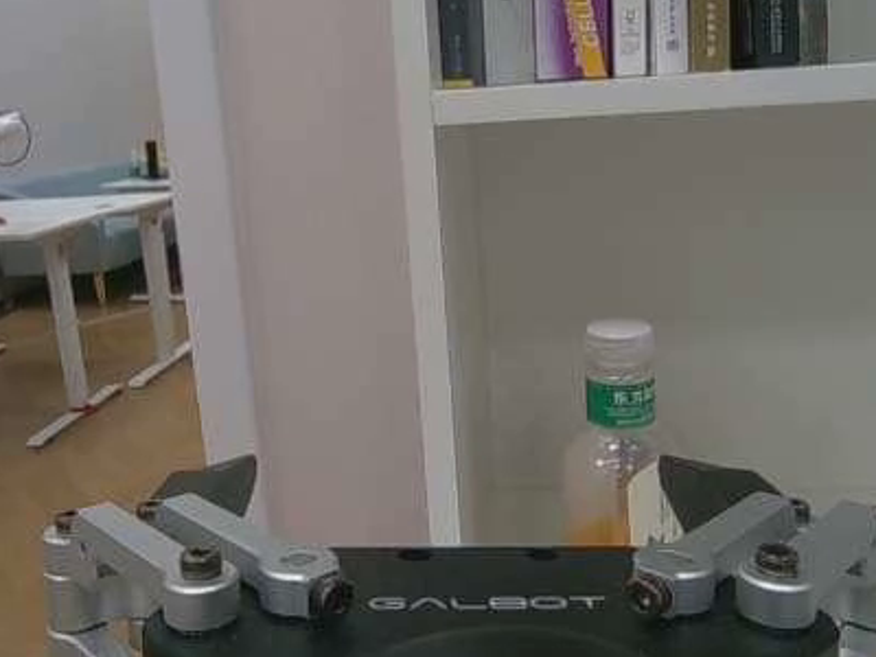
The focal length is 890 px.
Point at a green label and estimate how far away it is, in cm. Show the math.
Location: (618, 406)
Edge pixels: (588, 404), (653, 402)
Size in pixels = √((653 − 588)² + (404 − 402)²) = 65 px
Actual size ≈ 3.8 cm
Depth = focal length × actual size / size in pixels = 890 × 3.8 / 65 = 52.0 cm
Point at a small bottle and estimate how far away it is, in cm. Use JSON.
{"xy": [614, 450], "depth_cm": 50.9}
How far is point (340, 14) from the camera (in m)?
0.704
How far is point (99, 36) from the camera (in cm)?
518.3
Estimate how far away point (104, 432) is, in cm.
290.4
